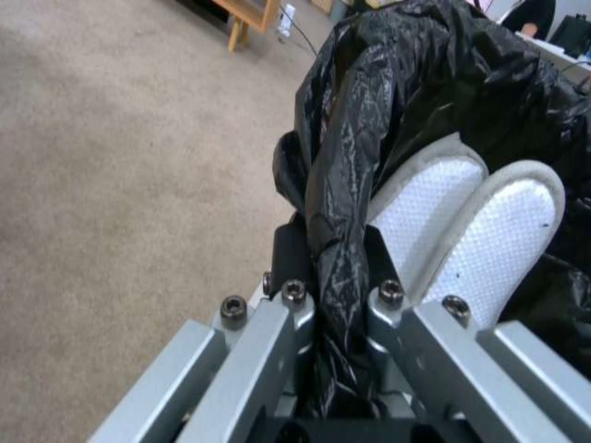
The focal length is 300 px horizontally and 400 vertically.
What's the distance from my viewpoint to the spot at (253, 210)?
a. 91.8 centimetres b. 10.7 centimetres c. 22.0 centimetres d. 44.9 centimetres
a
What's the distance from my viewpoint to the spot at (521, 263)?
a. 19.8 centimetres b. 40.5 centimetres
a
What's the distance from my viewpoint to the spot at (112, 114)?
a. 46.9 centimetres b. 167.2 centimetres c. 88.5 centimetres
c
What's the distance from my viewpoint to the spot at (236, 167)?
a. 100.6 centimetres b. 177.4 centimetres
a
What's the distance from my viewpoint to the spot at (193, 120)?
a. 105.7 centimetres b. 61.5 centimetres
a
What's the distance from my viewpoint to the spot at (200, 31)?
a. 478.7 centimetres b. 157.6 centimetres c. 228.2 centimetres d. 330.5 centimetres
b
